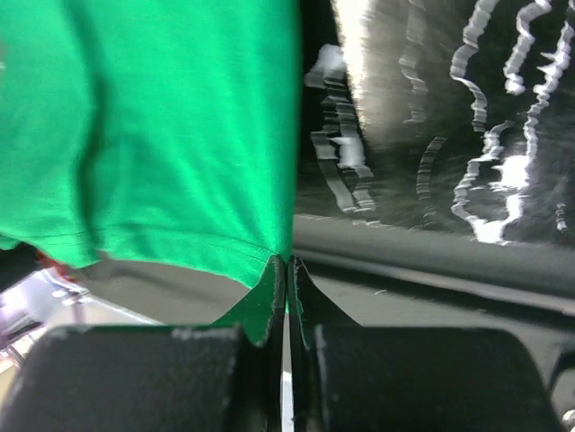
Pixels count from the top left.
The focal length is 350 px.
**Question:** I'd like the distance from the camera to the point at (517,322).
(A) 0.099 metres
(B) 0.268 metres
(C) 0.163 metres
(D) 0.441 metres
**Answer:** C

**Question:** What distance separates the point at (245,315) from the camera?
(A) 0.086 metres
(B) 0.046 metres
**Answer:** A

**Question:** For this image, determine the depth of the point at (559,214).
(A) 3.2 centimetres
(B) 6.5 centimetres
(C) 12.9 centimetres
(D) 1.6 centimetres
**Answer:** C

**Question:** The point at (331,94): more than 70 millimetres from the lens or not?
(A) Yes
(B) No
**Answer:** A

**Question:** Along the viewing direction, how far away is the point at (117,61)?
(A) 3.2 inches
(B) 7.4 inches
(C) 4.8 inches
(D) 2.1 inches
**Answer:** B

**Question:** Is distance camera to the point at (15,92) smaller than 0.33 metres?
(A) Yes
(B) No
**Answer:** A

